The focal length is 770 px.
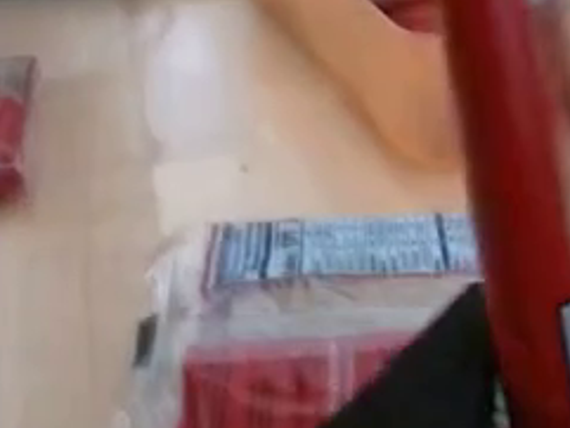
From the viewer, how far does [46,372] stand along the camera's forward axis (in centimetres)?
25.5

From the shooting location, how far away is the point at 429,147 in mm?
315

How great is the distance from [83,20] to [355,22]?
19.8cm

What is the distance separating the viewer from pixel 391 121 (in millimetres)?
327

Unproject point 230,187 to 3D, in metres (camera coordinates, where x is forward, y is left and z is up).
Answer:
(0.325, 0.020, 0.011)

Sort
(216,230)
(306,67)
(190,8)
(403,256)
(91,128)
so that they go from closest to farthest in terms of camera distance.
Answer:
(403,256)
(216,230)
(91,128)
(306,67)
(190,8)

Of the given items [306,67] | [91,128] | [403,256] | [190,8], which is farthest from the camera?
[190,8]

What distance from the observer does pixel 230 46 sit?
1.397 ft

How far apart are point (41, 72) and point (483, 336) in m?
0.366

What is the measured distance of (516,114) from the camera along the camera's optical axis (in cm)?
6.5

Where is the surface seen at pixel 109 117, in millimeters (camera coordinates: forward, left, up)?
(373, 76, 45)

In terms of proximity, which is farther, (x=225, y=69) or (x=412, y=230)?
(x=225, y=69)

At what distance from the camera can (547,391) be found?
72 mm

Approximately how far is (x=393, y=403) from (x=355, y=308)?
0.190 meters

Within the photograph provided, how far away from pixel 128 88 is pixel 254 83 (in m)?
0.059

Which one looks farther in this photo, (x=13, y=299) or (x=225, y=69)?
(x=225, y=69)

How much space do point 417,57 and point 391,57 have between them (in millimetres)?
17

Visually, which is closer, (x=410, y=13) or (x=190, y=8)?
(x=410, y=13)

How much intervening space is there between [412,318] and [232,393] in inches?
2.37

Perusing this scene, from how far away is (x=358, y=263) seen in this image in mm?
268

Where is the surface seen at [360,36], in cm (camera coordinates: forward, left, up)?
(32.1, -3.2, 7.5)

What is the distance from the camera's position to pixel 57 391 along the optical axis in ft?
0.815

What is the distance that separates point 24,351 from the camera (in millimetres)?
263
